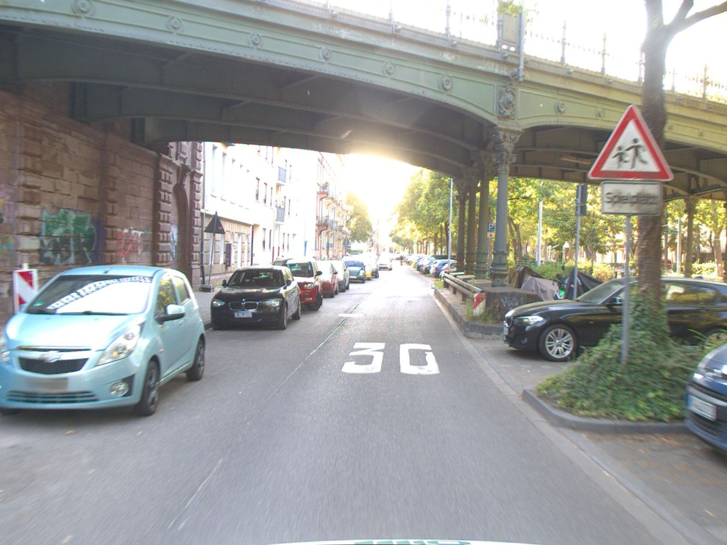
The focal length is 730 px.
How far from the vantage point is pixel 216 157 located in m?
31.7

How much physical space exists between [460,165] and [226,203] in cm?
1258

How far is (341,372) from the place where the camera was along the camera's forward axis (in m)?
10.9

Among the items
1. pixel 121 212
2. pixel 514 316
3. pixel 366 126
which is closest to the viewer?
pixel 514 316

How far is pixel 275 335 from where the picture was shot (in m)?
16.4

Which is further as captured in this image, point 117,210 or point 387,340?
point 117,210

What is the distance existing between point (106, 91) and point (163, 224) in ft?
17.4

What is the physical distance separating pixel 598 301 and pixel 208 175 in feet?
67.8

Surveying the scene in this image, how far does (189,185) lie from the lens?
2723cm

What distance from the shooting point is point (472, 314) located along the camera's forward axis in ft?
54.1

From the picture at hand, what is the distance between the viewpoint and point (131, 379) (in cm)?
740

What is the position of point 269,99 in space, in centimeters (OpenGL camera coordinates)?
(-234, 408, -1817)

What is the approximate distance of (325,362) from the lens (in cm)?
1191

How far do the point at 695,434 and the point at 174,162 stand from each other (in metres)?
20.8

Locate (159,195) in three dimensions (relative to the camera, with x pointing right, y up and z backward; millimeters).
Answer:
(-6452, 2333, -23239)

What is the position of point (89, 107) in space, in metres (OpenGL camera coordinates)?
(-7.12, 4.09, -19.13)

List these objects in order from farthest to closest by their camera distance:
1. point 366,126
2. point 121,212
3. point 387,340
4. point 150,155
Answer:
point 366,126 > point 150,155 > point 121,212 > point 387,340

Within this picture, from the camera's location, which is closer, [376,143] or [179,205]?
[376,143]

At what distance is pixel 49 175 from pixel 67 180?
0.84 m

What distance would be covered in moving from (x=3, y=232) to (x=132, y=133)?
30.5ft

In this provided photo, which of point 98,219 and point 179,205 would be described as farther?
point 179,205

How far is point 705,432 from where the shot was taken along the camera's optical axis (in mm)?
5959

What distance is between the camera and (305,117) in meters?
22.6
